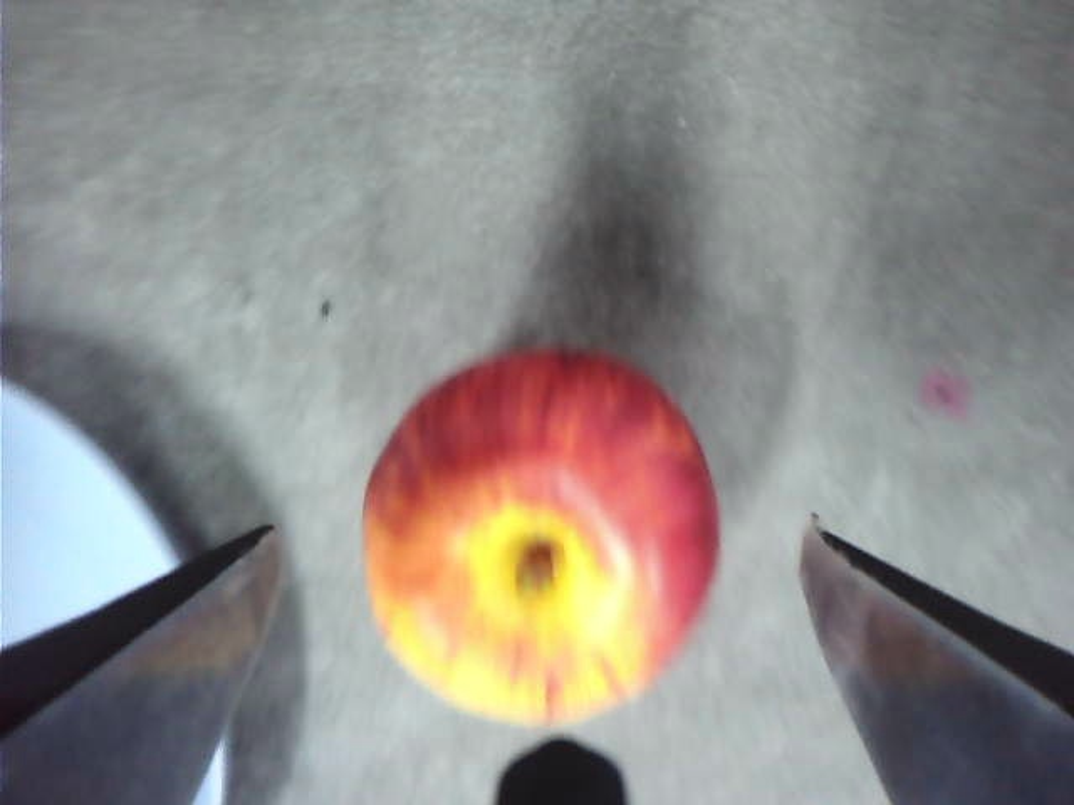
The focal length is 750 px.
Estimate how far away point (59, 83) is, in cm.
22.3
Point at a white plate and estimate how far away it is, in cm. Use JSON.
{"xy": [61, 549], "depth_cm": 23.4}
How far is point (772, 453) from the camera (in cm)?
18.9
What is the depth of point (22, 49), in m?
0.23
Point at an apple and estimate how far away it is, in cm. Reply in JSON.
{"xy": [542, 529], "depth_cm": 14.0}
